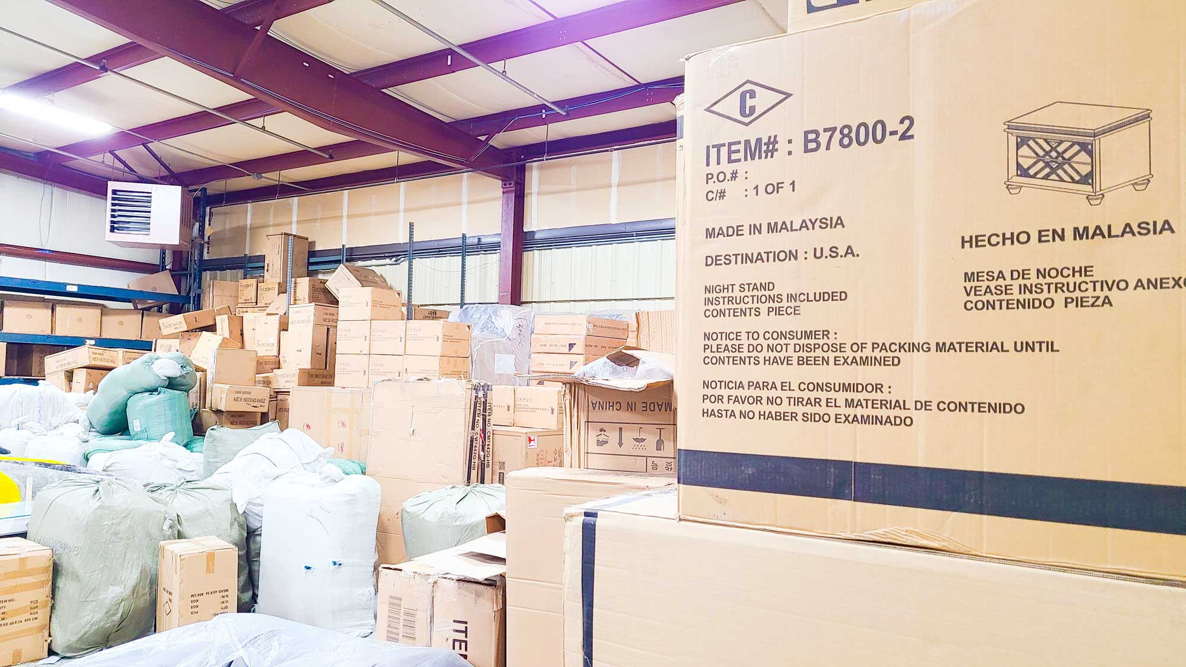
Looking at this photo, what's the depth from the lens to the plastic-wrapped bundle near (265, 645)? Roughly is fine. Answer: About 240 cm
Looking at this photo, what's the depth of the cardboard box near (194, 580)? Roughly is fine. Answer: About 305 cm
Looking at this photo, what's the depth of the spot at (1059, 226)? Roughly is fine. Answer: About 150 cm
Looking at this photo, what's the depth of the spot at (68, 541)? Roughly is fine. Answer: About 305 cm
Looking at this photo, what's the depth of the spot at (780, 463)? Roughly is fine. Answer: About 161 cm
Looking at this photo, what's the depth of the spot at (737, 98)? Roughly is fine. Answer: About 165 cm
